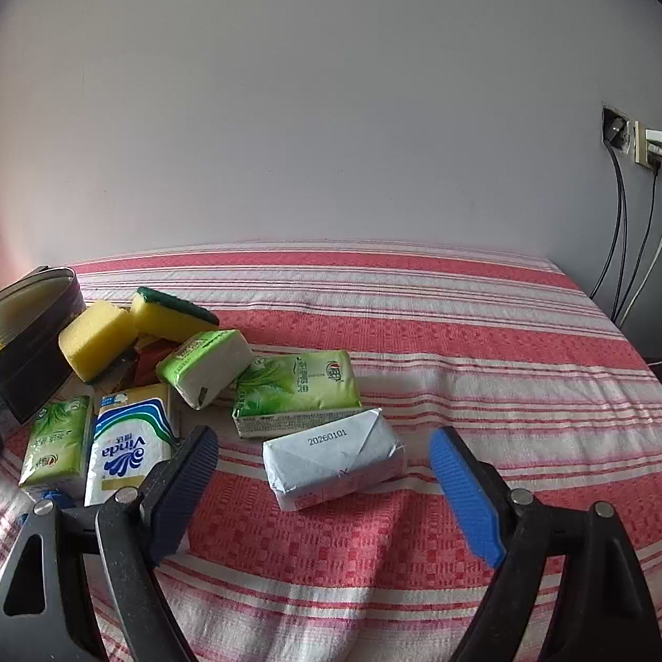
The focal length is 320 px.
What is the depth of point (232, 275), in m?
0.347
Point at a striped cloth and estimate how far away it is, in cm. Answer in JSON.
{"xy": [491, 344], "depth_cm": 22.0}
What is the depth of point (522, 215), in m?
0.363
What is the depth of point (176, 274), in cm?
37.0
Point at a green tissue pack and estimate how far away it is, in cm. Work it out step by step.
Pixel: (285, 394)
Endpoints: (235, 402), (355, 381)
Size in the image = √((355 - 235)² + (402 - 381)²) = 122 px
Real size ≈ 6.2 cm
Depth = focal length × real size / size in the image = 320 × 6.2 / 122 = 16.3 cm
